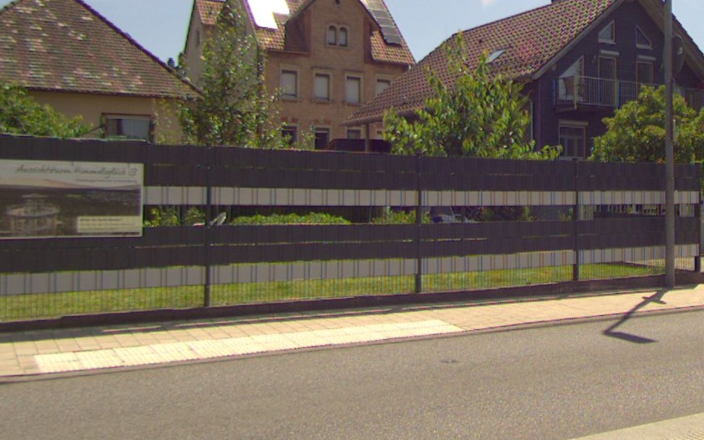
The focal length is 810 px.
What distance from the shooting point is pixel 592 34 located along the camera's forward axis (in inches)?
1116

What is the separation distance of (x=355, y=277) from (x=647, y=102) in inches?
519

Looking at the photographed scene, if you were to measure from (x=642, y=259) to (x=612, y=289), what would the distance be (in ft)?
8.16

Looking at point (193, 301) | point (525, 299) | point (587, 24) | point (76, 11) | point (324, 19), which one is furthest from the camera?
point (324, 19)

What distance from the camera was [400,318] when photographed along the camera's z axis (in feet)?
28.3

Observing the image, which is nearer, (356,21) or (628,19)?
(628,19)

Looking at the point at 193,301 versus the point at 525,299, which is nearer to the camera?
the point at 193,301

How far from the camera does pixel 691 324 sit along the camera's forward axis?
26.8 feet

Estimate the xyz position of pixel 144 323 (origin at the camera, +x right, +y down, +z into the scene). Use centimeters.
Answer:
(-193, 94, 830)

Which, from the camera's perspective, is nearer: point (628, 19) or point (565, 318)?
point (565, 318)

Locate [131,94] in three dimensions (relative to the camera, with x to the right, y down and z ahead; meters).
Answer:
(-7.61, -4.29, 30.45)

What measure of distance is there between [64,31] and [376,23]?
902 inches

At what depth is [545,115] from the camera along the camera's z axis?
90.0 ft

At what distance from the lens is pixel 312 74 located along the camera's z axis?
48.6 metres

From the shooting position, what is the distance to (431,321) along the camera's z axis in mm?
8454

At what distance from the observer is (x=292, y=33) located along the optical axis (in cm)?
4798

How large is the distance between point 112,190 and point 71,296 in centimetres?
130

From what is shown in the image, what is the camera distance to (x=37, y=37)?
3018 centimetres

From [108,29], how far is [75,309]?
25.2 m

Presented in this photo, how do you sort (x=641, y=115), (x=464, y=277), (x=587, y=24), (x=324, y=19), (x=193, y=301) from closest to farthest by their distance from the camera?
(x=193, y=301), (x=464, y=277), (x=641, y=115), (x=587, y=24), (x=324, y=19)

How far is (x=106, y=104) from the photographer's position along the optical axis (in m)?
30.1

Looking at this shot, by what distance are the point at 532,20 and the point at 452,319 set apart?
25.0 m

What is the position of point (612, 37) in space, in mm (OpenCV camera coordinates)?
(9658, -6547, 28781)
